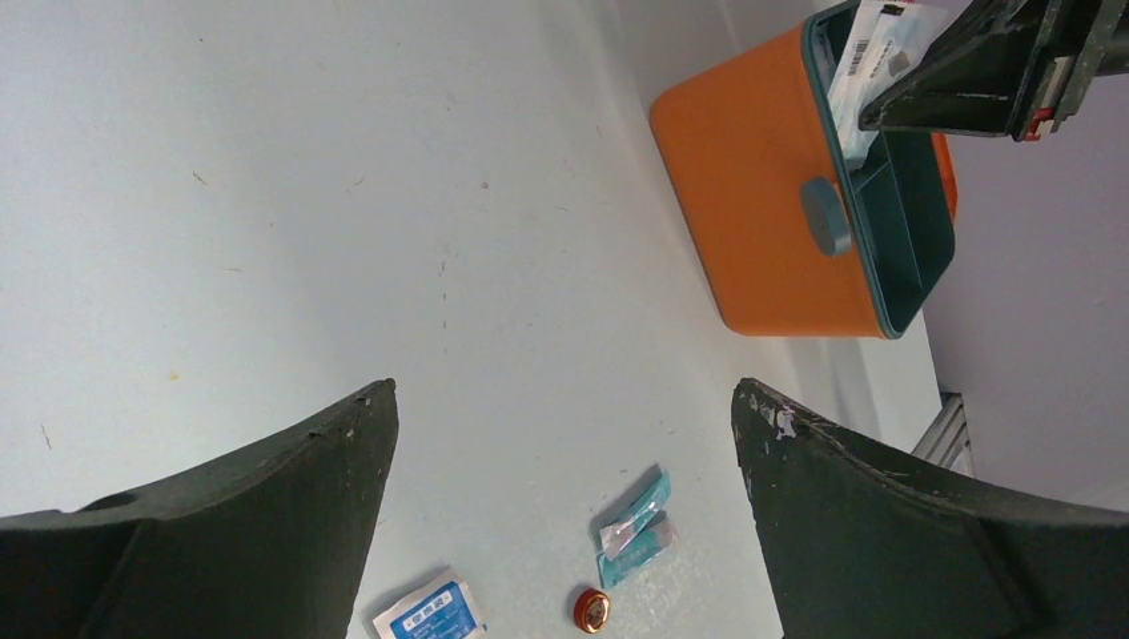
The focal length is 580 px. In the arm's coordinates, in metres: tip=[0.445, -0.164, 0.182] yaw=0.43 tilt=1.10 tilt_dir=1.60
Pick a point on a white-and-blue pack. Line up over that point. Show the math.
White-and-blue pack: at (437, 613)
Spot straight below the gripper: (355, 384)
Gap right in the picture ≈ 0.046 m
Gap up in the picture ≈ -0.122 m
Picture right, in the arm's axes = (cos(yaw), sin(yaw)) = (cos(0.43), sin(0.43)) = (0.909, 0.417)
Picture up, in the arm's axes = (-sin(yaw), cos(yaw)) = (-0.417, 0.909)
Move = gap right * picture right + gap up * picture up = 0.046 * (0.909, 0.417) + (-0.122) * (-0.417, 0.909) = (0.093, -0.092) m
Target = tip + move = (0.445, -0.164) + (0.093, -0.092) = (0.538, -0.256) m
Distance to move = sqrt(0.093^2 + (-0.092)^2) = 0.131 m
Lined up before the move (within 0.02 m)? 0.131 >= 0.02, so no
